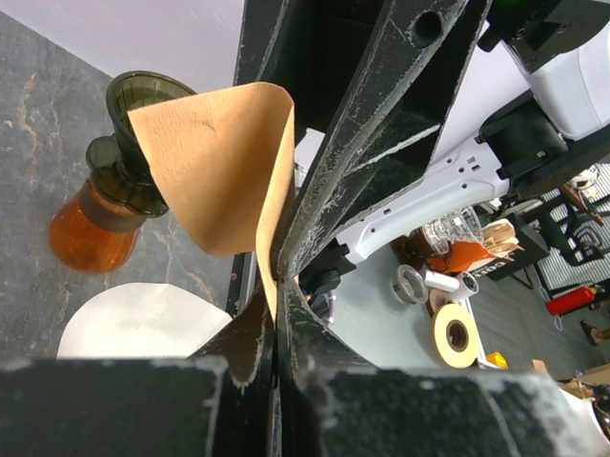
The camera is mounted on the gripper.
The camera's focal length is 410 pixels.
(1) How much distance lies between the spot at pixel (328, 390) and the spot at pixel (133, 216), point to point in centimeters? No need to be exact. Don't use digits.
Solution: thirty-eight centimetres
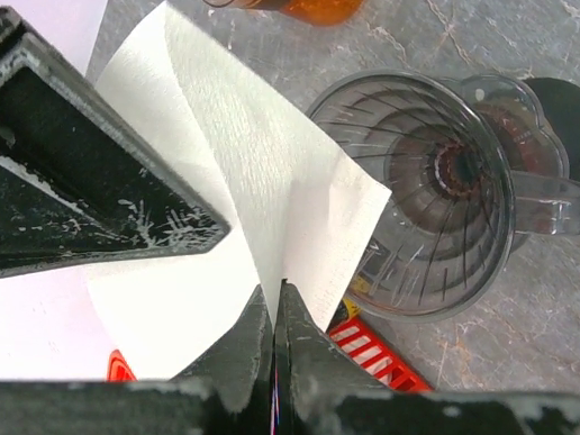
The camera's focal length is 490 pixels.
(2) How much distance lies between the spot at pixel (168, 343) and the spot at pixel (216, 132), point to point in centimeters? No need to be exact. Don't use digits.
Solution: seven centimetres
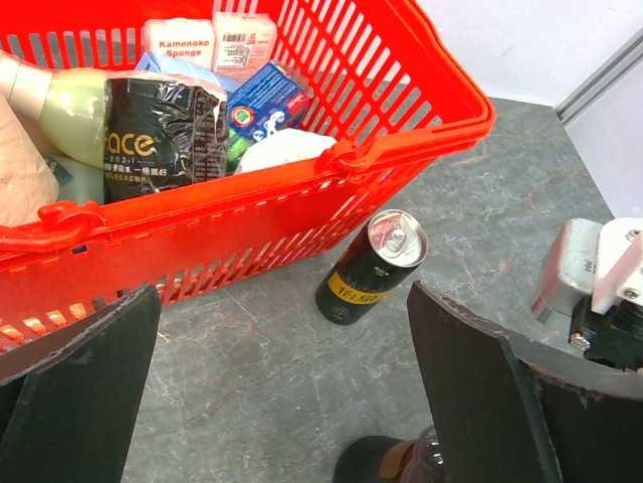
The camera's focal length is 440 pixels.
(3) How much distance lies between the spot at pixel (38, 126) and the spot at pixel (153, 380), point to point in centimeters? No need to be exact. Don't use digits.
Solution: twenty-four centimetres
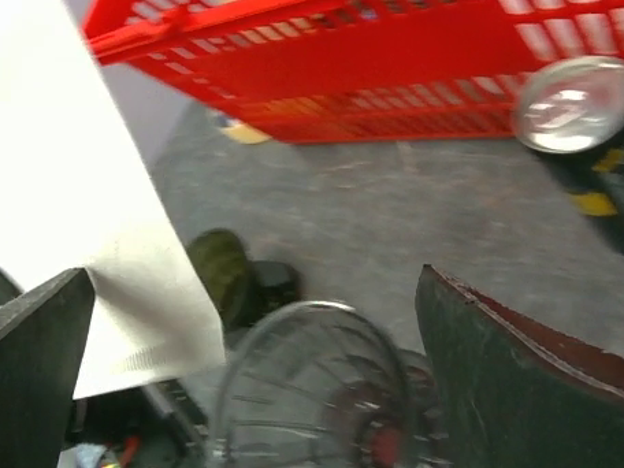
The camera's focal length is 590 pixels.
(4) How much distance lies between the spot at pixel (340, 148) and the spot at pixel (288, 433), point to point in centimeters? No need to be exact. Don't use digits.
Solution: thirty-six centimetres
